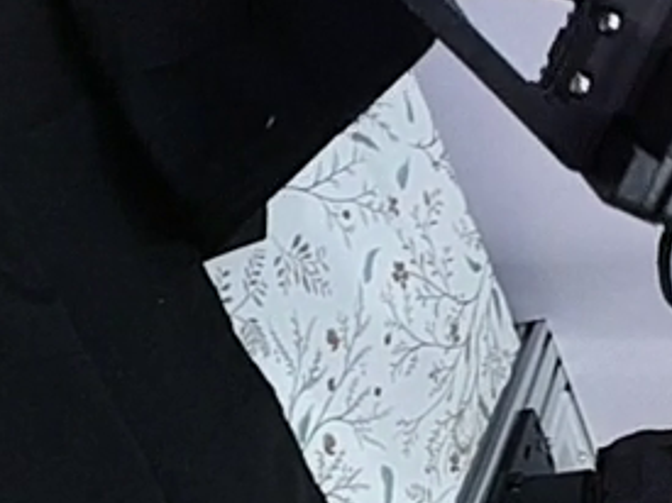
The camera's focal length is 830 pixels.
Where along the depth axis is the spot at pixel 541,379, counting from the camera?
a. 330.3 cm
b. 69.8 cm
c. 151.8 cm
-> b
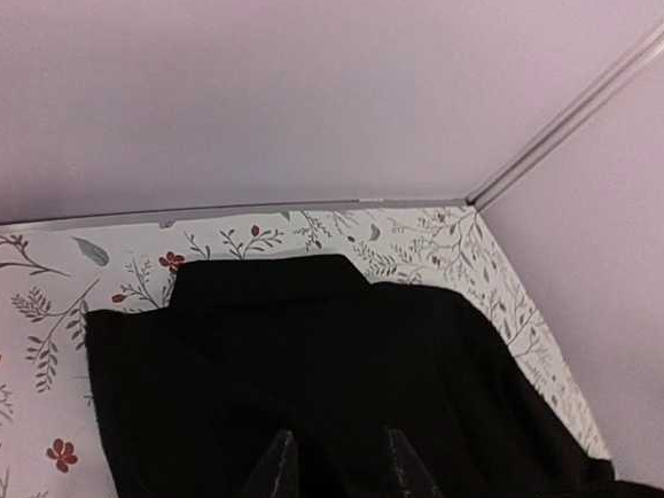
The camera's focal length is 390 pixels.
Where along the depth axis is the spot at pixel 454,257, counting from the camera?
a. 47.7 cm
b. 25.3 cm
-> a
